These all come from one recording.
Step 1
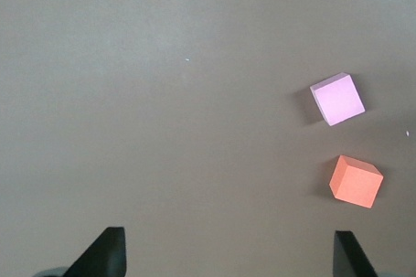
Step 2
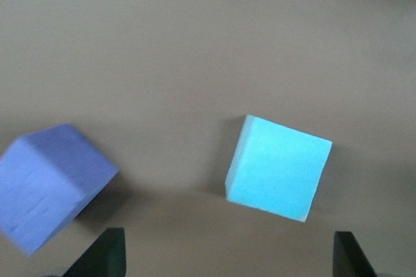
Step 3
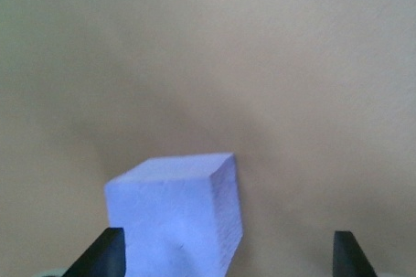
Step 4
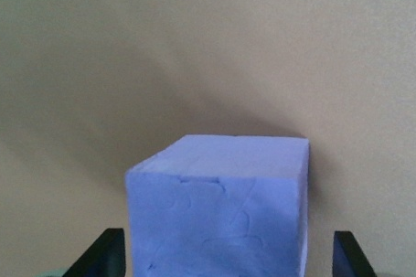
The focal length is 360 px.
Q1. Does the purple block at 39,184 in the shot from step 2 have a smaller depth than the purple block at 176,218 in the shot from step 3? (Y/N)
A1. N

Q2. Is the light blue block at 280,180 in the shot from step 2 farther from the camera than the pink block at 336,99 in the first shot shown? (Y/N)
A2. N

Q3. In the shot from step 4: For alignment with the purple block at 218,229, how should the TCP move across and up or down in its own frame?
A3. left by 0.1 centimetres and up by 2.8 centimetres

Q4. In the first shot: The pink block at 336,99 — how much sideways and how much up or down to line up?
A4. right by 14.0 centimetres and up by 5.2 centimetres

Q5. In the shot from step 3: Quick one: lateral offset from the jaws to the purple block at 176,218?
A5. left by 3.0 centimetres

